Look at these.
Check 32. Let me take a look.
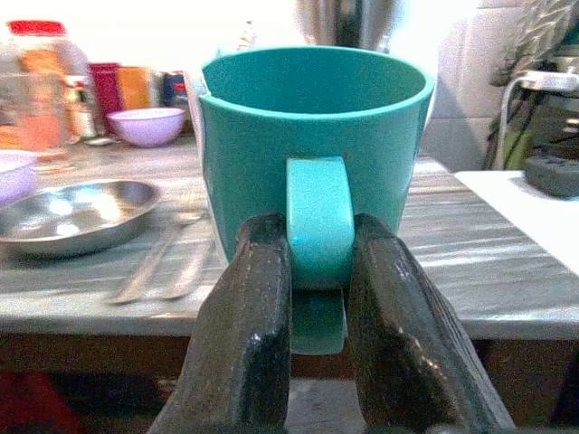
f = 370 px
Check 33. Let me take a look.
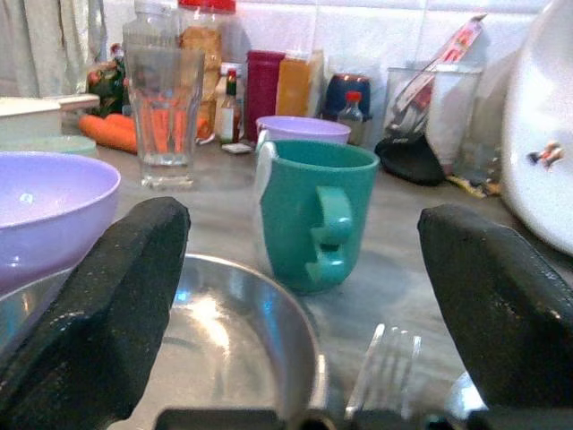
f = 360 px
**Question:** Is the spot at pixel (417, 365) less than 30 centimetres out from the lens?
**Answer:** Yes

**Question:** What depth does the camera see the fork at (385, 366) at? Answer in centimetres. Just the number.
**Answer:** 18.9

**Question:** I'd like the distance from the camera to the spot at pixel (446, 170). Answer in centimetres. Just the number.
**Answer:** 55.6

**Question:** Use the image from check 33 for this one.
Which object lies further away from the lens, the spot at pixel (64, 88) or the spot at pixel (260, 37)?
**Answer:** spot at pixel (64, 88)

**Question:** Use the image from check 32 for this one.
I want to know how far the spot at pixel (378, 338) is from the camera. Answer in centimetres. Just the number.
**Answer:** 6.2

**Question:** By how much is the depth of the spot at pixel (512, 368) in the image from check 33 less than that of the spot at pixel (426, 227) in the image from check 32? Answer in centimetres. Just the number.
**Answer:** 30.8

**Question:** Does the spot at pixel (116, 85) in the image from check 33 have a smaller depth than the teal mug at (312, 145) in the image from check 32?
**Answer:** No

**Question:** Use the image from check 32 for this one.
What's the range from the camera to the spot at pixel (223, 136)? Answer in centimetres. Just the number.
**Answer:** 9.7

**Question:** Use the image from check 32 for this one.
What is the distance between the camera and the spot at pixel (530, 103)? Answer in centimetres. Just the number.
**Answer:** 66.3

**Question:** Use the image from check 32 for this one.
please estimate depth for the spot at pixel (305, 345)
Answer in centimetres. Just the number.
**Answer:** 9.5

